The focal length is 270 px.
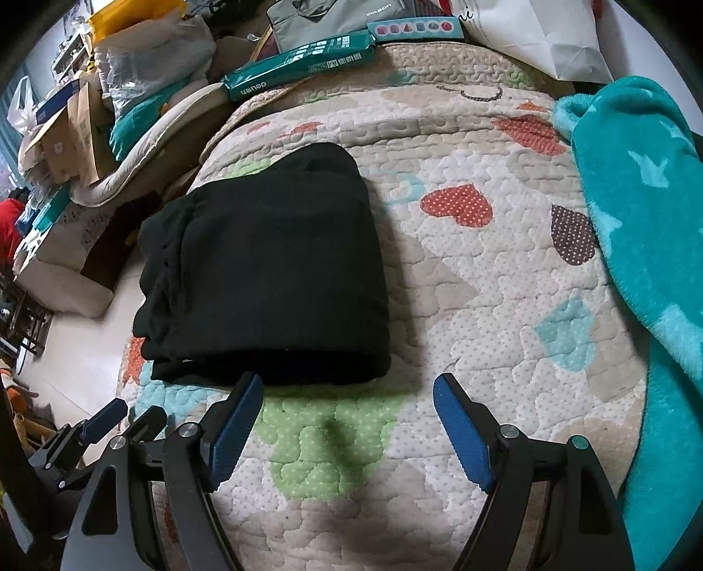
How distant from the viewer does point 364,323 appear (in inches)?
4.99

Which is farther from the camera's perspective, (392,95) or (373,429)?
(392,95)

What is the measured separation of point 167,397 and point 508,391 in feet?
0.803

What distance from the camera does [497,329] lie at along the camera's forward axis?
0.154 meters

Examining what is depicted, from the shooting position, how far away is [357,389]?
15.4 cm

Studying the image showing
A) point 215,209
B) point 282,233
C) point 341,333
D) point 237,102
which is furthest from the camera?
point 237,102

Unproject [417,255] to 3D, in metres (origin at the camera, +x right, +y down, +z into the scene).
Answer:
(0.052, -0.036, 0.197)

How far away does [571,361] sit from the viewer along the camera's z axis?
5.13 inches

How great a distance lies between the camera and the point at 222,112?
0.439 m

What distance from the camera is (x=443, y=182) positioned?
0.232m

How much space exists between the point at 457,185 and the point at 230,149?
0.361 meters

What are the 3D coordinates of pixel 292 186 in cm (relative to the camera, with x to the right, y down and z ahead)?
(-3.8, -8.0, 17.1)

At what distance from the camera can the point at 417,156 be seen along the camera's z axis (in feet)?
0.843

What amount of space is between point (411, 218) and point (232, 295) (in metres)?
0.157

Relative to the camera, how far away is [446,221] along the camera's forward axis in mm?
208

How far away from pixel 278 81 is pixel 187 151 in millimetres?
252

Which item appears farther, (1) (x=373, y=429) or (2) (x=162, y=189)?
(2) (x=162, y=189)
